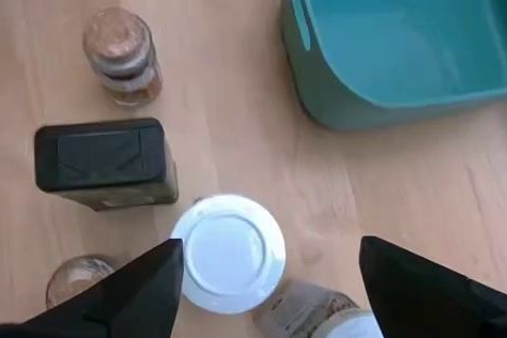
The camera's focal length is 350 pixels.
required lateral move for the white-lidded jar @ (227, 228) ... left
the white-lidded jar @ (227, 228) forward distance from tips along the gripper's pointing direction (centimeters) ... 1.9
